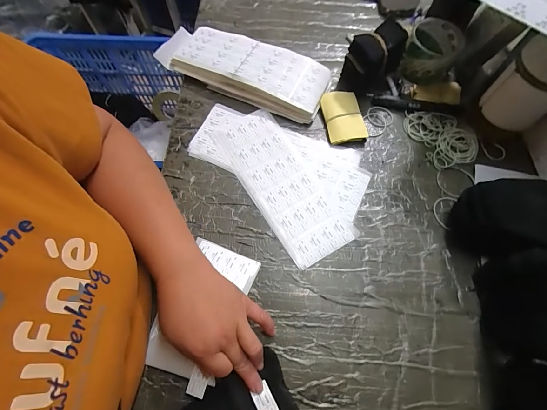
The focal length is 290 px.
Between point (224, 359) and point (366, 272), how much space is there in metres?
0.209

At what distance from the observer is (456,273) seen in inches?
15.59

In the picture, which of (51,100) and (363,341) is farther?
(363,341)

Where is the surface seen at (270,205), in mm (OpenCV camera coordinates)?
(-4, 1, 431)

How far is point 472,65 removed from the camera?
0.517 meters

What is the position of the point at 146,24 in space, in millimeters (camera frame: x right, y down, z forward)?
(-611, -865, 1405)

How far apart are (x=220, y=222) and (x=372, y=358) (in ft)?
0.851

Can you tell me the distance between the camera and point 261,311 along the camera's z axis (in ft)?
1.117

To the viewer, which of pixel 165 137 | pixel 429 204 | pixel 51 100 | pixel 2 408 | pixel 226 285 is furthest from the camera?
pixel 165 137

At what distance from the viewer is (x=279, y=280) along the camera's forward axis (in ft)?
1.282

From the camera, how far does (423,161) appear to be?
1.510 ft

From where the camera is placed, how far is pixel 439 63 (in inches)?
17.99

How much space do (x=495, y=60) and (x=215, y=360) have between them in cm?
63.3

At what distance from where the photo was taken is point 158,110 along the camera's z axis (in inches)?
40.55

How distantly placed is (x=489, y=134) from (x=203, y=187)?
46.8 centimetres

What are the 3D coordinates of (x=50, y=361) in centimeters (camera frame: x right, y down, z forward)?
(-15.5, 10.9, 20.6)

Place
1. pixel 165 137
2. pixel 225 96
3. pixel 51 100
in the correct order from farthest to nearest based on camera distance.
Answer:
1. pixel 165 137
2. pixel 225 96
3. pixel 51 100

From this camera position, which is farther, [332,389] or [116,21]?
[116,21]

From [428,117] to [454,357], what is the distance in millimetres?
353

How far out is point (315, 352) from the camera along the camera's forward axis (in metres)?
0.359

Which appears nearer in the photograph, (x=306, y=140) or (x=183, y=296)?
(x=183, y=296)

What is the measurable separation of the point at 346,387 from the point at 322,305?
92 mm

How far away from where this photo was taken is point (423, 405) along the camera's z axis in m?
0.337
